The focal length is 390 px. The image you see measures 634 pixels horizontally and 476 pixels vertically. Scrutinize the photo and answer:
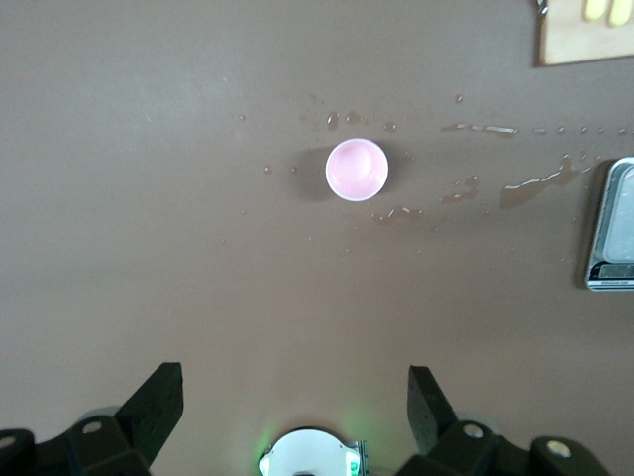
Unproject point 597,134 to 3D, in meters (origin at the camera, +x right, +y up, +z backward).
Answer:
(0.395, 0.153, -0.541)

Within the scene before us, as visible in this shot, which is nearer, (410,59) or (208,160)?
(410,59)

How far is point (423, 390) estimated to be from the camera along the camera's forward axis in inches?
5.09

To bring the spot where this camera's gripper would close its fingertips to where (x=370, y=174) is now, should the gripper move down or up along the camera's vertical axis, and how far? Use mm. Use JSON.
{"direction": "up", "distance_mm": 149}

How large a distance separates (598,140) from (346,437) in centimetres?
64.1

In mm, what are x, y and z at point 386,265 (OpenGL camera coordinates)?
(105, -36, -605)

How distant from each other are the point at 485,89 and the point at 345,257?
310 millimetres

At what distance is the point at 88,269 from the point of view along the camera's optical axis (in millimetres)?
610

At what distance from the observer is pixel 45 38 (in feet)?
1.661

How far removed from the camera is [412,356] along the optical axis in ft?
2.157

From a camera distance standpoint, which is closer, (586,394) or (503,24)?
(503,24)

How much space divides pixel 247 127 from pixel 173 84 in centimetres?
11.3

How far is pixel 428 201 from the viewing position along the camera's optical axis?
0.573m

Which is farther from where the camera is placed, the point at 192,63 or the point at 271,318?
the point at 271,318

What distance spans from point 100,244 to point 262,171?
282mm

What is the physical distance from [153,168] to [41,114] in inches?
6.57

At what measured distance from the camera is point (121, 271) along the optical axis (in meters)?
0.611

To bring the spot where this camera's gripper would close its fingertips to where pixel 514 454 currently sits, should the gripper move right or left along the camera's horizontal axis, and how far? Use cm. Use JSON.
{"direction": "right", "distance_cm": 6.2}

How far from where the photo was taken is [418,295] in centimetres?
62.1

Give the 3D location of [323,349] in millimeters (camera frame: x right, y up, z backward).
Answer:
(6, -183, -654)

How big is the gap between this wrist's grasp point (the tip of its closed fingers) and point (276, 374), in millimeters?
537

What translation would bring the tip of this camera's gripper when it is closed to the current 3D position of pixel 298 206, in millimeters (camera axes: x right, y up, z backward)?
(-22, 115, -413)

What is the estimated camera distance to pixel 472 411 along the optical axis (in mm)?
692

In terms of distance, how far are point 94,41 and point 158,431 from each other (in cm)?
55.9

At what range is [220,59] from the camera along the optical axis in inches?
20.23

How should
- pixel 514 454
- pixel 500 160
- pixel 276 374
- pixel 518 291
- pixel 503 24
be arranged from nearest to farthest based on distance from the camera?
1. pixel 514 454
2. pixel 503 24
3. pixel 500 160
4. pixel 518 291
5. pixel 276 374

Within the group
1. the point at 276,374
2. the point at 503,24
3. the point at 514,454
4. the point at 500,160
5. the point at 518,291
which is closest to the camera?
the point at 514,454
